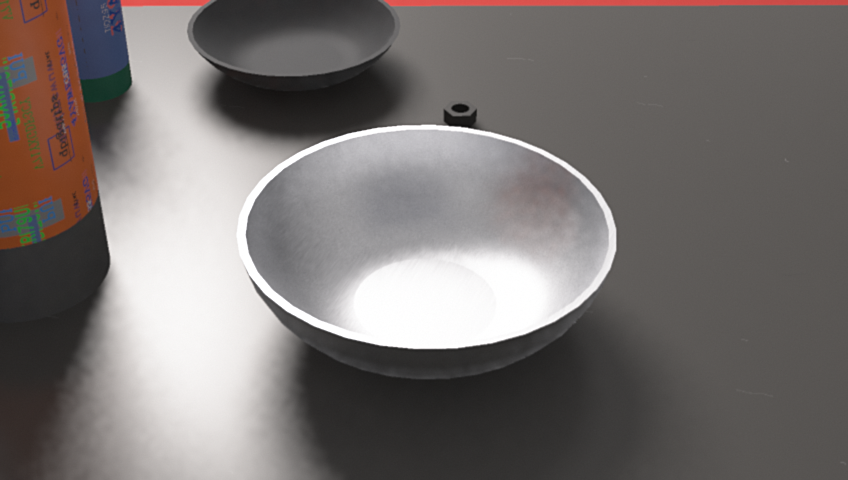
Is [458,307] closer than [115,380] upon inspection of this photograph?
No

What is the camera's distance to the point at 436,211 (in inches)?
22.81

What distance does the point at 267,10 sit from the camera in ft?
2.46

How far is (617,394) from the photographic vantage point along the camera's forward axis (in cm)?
49.9

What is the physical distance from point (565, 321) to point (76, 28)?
1.112 ft

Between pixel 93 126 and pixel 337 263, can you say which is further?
pixel 93 126

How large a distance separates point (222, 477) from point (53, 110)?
163 mm

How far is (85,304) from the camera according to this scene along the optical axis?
1.775 feet

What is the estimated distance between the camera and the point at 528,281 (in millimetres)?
547

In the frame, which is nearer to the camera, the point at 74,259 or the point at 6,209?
the point at 6,209

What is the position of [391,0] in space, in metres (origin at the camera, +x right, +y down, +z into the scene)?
(-0.079, -0.584, 2.954)

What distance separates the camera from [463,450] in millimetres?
473

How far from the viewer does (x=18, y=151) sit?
485 mm

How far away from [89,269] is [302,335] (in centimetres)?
12.4

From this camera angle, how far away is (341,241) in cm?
56.4

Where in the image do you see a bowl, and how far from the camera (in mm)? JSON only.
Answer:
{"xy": [293, 40], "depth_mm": 740}

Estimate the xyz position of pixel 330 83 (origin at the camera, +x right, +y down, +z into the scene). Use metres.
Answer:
(-0.052, -0.088, 0.678)

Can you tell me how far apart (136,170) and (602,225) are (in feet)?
0.83
